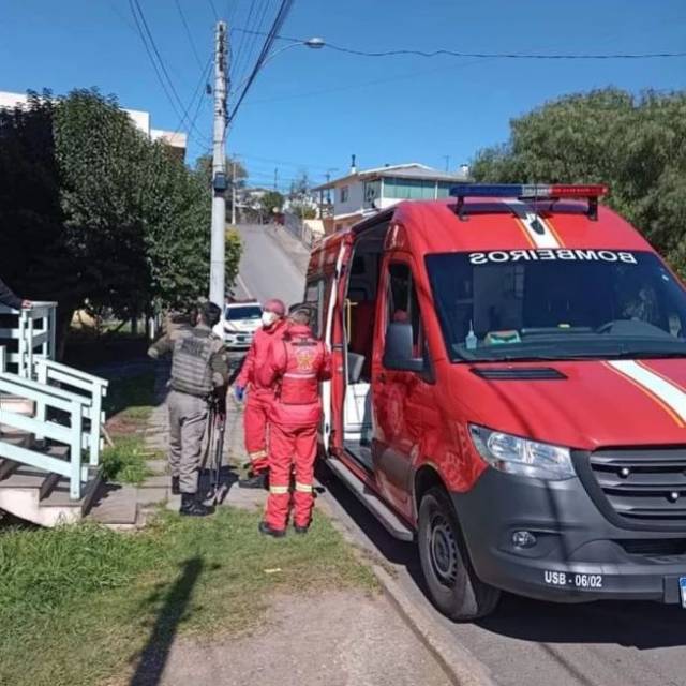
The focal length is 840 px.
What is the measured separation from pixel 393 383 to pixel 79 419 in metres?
2.33

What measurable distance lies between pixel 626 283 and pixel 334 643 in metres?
2.84

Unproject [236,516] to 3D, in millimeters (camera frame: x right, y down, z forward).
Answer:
(-865, 1404, 6812)

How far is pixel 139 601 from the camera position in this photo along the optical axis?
4797 millimetres

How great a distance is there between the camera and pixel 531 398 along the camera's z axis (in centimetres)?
411

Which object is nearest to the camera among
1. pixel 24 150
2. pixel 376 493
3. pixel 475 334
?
pixel 475 334

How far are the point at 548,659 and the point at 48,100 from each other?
54.6 ft

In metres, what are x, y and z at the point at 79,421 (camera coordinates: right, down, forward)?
(-1.89, 0.57, 6.04)

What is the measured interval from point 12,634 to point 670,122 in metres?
16.1

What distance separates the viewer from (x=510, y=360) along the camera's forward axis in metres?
4.71

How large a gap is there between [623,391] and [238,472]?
17.9ft

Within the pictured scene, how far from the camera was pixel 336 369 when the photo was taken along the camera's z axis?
7.26m

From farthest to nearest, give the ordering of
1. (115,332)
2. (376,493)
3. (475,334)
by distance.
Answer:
1. (115,332)
2. (376,493)
3. (475,334)

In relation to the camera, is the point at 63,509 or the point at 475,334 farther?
the point at 63,509

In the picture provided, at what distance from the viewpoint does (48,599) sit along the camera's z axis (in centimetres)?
475

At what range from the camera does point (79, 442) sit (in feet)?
19.9

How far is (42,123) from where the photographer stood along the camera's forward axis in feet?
56.3

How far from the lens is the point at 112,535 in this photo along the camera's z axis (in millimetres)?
5895

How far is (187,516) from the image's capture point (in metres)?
6.73

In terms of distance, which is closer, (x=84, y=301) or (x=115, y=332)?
(x=84, y=301)

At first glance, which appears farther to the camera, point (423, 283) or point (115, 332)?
point (115, 332)

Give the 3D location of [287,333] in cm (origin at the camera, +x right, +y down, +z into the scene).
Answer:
(-42, -7, 641)

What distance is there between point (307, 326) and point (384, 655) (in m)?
2.90
